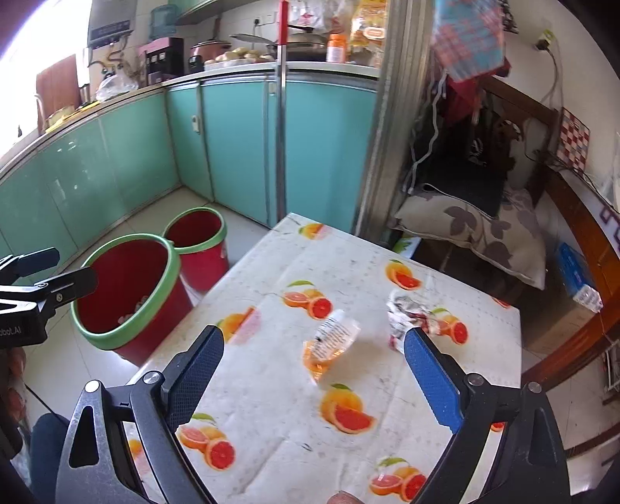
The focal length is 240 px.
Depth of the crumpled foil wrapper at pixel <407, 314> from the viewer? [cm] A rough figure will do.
About 29 centimetres.

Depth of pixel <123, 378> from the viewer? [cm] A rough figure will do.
About 58 centimetres.

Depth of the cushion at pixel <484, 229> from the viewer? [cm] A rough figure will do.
About 51 centimetres.

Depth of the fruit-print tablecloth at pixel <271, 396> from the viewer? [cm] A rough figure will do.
About 25 centimetres.

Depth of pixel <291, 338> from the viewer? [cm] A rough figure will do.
About 31 centimetres.

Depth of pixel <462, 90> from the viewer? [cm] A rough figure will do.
About 44 centimetres.

